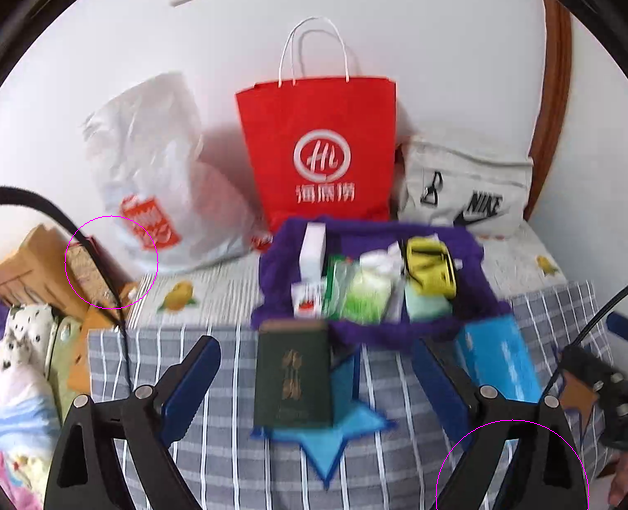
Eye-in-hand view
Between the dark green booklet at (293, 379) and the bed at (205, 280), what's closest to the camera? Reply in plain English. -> The dark green booklet.
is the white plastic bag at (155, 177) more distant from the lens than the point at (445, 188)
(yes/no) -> no
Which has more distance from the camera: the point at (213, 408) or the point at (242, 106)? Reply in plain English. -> The farther one is the point at (242, 106).
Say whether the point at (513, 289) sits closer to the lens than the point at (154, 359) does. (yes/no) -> no
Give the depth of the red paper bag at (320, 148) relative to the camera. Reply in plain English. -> It's about 0.353 metres away.
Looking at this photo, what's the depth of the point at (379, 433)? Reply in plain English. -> That's 0.227 metres.
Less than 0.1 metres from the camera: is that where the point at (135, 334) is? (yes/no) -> no
